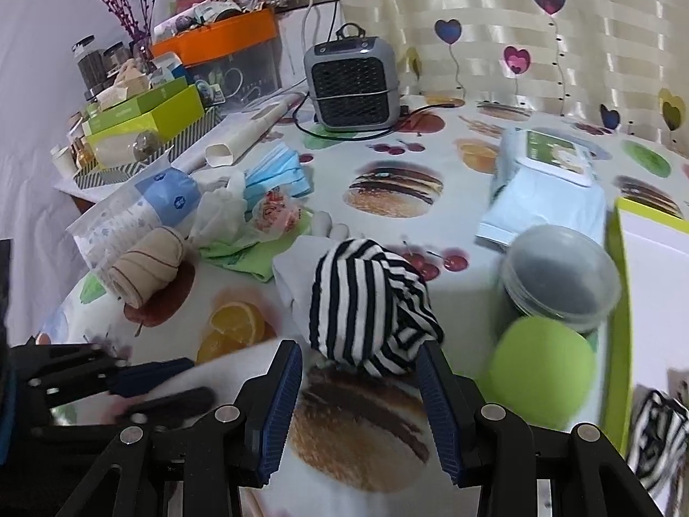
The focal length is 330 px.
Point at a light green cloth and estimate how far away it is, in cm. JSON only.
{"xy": [255, 261], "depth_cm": 26.4}
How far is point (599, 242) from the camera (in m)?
0.183
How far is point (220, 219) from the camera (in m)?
0.254
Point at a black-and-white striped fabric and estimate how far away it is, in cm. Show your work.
Pixel: (371, 317)
Opposite edges: (312, 285), (443, 334)
Size in the image = √((443 − 312)² + (334 − 285)²) = 140 px
True size ≈ 8.1 cm
Depth = focal length × true size ÷ size in the image = 330 × 8.1 ÷ 140 = 19.1 cm
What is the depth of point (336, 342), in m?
0.173
